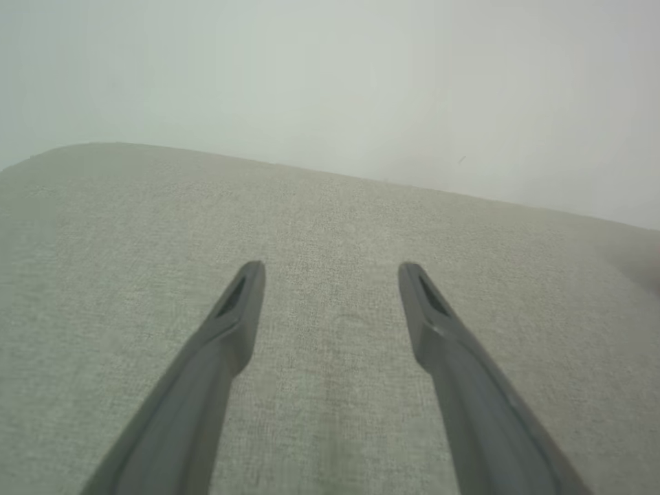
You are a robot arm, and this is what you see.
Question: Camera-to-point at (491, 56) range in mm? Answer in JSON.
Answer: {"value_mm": 500}

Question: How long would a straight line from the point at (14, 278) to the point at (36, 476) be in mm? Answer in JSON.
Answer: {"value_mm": 134}

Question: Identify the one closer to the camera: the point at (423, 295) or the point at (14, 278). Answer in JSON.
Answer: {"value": "point at (423, 295)"}

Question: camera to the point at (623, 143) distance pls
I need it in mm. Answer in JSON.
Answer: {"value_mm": 567}

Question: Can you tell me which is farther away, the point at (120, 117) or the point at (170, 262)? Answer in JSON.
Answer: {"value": "point at (120, 117)"}

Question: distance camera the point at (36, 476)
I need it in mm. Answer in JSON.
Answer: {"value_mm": 123}

